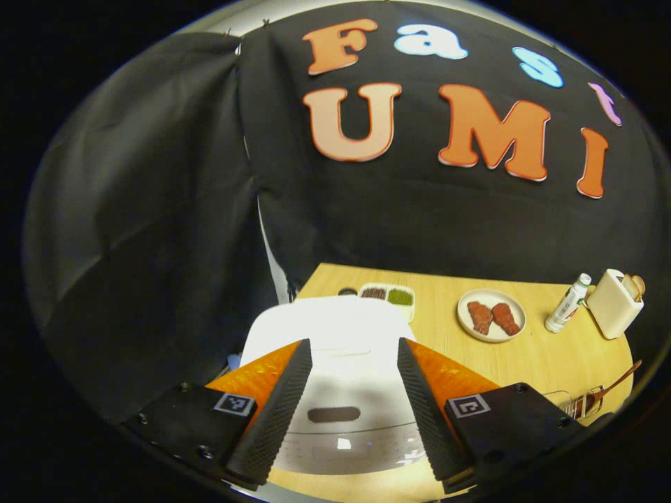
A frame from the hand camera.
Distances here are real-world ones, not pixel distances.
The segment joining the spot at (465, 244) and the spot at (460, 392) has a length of 0.720 metres.
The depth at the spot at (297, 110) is 0.653 metres.
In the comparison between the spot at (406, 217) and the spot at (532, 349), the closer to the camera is the spot at (532, 349).
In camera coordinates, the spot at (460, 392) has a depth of 0.072 metres.
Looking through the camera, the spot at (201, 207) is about 0.659 metres away.
